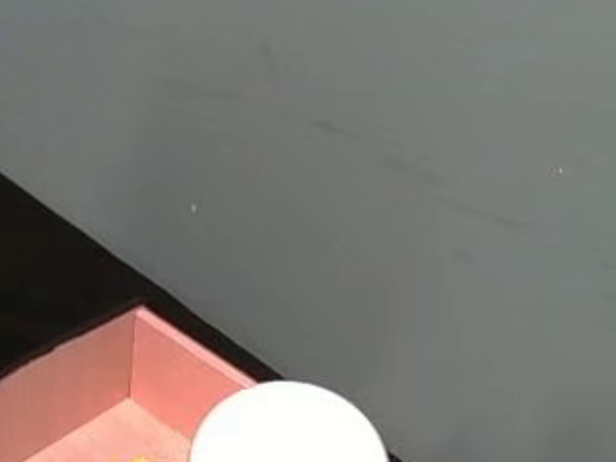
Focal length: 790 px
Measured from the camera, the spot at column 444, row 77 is 16.4 inches away.
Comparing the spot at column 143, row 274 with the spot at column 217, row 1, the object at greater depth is the spot at column 143, row 274.
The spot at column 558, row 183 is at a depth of 15.5 inches.
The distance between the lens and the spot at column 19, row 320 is 21.6 inches.
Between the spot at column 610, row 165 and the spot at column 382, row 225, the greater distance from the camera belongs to the spot at column 382, row 225.
